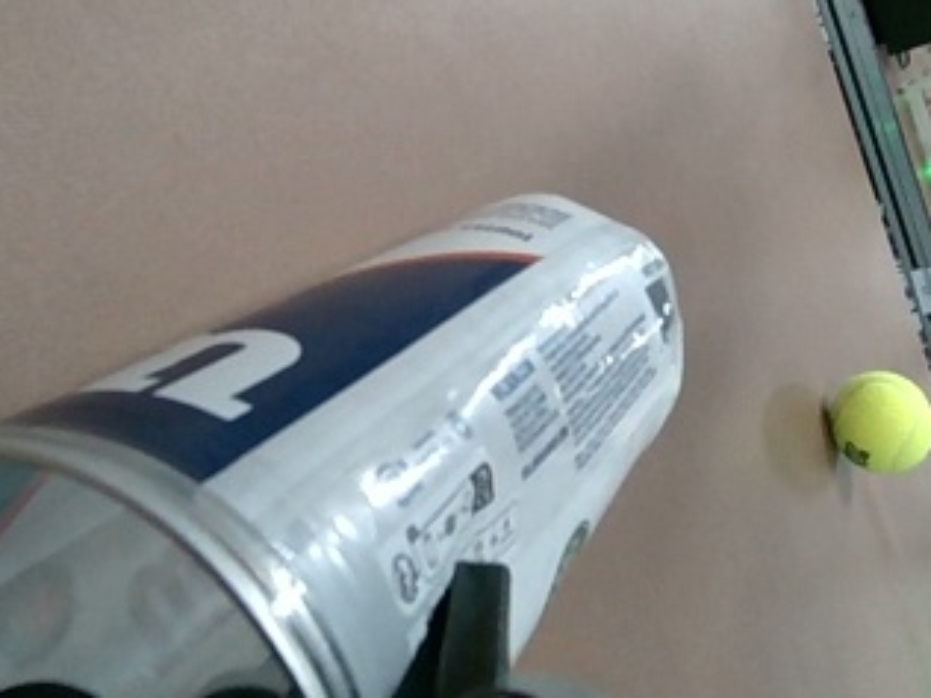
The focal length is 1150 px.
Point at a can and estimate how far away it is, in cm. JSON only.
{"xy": [251, 508], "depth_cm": 12.7}
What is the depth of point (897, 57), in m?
1.905
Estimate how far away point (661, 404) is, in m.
0.252
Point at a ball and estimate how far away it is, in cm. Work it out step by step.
Location: (882, 416)
Opposite edges: (882, 372), (882, 469)
Size in the image = 469 − 372 = 97 px
Actual size ≈ 6.3 cm
Depth = focal length × actual size ÷ size in the image = 1150 × 6.3 ÷ 97 = 74.7 cm
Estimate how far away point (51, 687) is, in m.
0.114
